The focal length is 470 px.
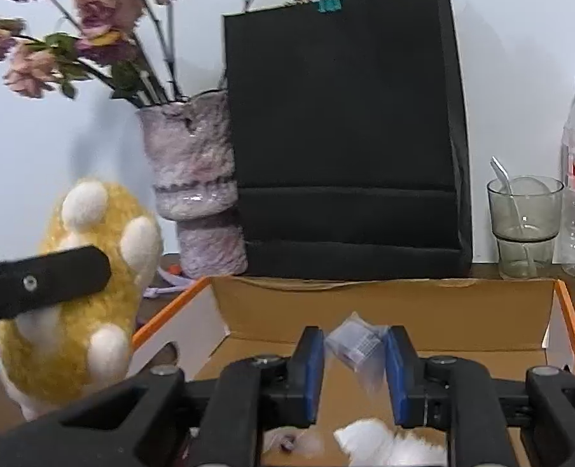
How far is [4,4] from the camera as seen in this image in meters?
0.804

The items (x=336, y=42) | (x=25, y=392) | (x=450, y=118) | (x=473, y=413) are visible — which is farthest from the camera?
(x=336, y=42)

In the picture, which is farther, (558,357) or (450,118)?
(450,118)

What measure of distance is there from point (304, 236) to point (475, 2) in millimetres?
326

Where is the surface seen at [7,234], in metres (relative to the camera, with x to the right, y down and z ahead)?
(-0.742, 0.005, 1.088)

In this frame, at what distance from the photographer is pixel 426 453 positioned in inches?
8.90

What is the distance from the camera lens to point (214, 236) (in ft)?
1.982

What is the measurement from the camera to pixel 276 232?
0.540 m

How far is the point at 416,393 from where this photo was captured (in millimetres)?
92

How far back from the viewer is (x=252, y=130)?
1.679 ft

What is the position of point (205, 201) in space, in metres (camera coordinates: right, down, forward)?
(-0.100, -0.039, 0.572)

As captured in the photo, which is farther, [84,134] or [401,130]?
[84,134]

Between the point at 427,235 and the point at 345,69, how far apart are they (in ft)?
0.604

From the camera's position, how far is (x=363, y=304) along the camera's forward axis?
40.3 centimetres

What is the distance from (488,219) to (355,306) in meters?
0.230

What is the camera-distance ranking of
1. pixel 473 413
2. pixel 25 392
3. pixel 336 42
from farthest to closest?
pixel 336 42 > pixel 25 392 > pixel 473 413

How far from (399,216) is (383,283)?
10.0cm

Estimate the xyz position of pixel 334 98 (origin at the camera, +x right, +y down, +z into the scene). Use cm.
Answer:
(4.6, -13.5, 46.0)

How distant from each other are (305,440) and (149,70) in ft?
1.389

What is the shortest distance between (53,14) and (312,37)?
590mm

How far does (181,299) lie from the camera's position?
1.372ft

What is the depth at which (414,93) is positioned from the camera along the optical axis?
41.1cm
